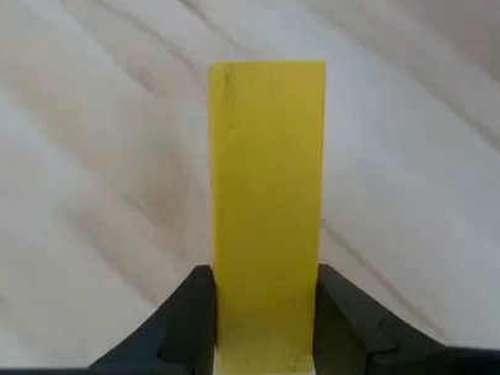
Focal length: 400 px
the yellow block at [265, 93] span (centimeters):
7
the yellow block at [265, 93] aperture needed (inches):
1
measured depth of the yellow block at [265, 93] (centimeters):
9
